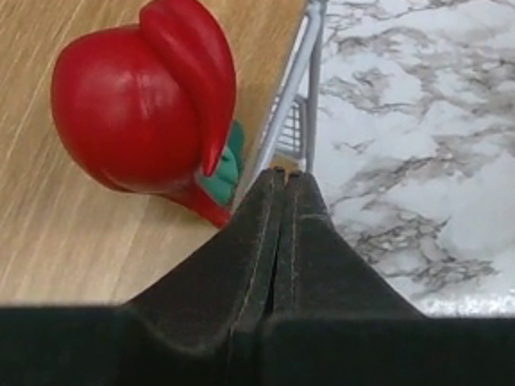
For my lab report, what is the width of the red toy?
35 mm.

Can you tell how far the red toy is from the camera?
128 mm.

